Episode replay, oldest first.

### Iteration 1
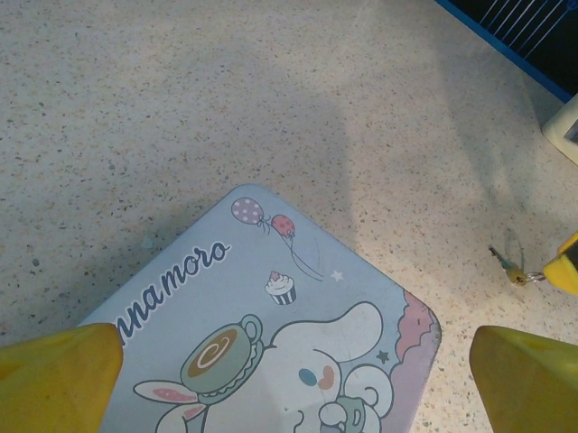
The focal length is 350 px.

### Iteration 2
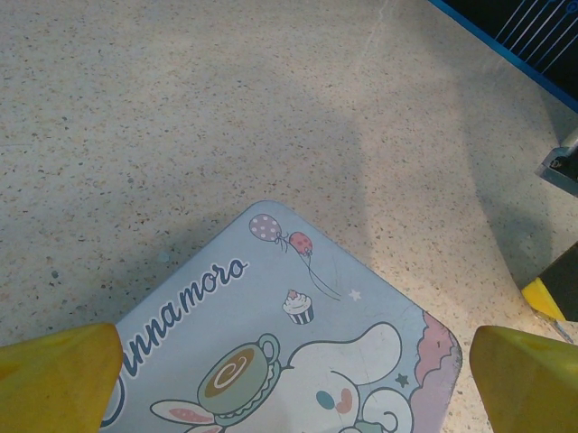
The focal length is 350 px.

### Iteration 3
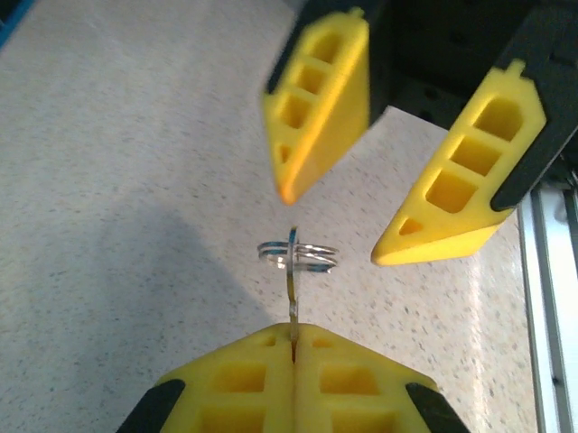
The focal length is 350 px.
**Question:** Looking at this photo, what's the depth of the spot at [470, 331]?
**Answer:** 11.4in

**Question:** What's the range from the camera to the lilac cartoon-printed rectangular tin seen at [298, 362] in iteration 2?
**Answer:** 5.7in

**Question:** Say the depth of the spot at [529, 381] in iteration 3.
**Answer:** 10.7in

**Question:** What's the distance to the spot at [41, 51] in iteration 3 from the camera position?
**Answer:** 20.3in

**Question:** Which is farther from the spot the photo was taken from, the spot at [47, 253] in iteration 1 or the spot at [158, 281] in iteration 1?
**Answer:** the spot at [47, 253] in iteration 1

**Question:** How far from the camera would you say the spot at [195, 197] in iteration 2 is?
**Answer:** 10.7in

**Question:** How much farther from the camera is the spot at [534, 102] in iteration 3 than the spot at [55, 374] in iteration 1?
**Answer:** 0.8in

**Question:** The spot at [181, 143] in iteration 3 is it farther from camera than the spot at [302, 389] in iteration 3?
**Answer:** yes

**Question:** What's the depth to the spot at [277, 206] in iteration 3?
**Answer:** 14.2in

